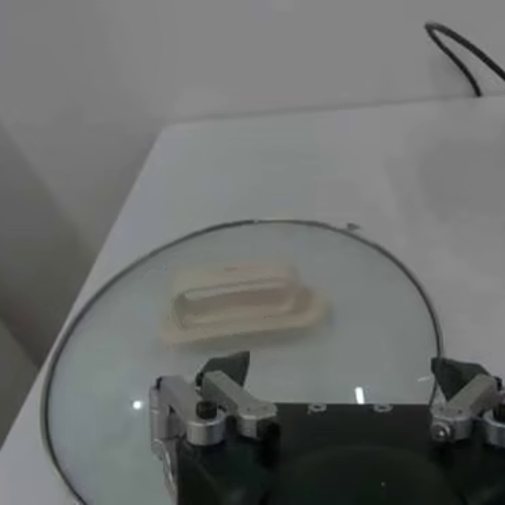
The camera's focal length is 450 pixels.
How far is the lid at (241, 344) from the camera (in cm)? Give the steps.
Physical size ~ 28.2 cm
Edges: (42, 422), (413, 277)
Size in pixels = sqrt((413 - 42)**2 + (422 - 277)**2) = 398 px
Distance from the camera = focal length * physical size / size in pixels = 450 * 28.2 / 398 = 31.9 cm
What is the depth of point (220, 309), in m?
0.31
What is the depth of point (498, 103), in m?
0.62
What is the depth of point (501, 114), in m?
0.60
